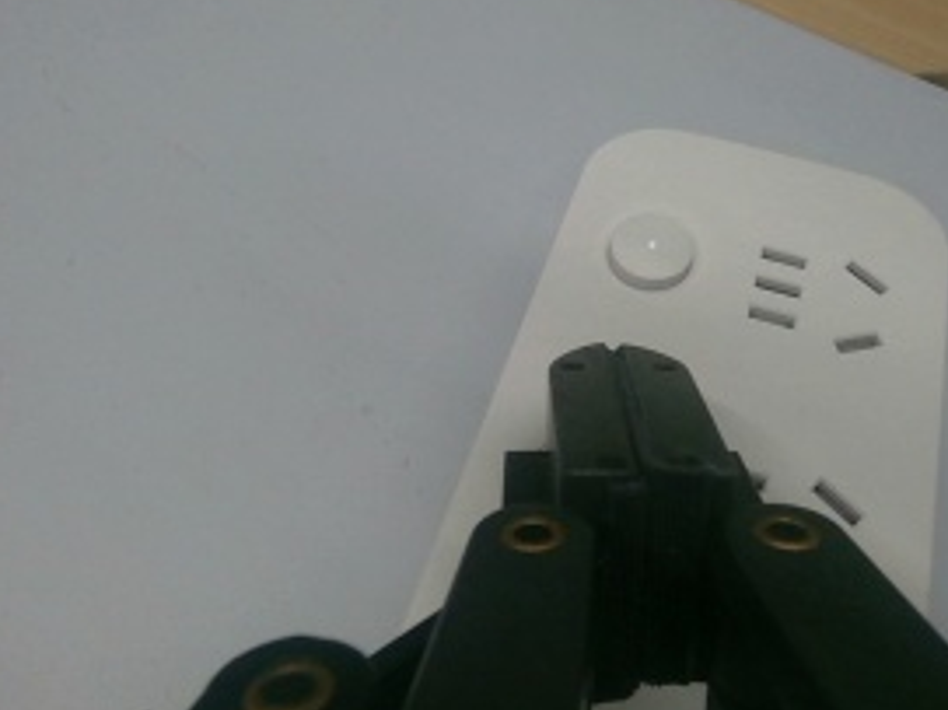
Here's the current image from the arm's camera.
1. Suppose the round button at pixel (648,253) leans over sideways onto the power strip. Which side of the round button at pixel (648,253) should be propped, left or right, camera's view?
right
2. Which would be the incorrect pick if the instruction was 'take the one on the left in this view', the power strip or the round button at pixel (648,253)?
the power strip
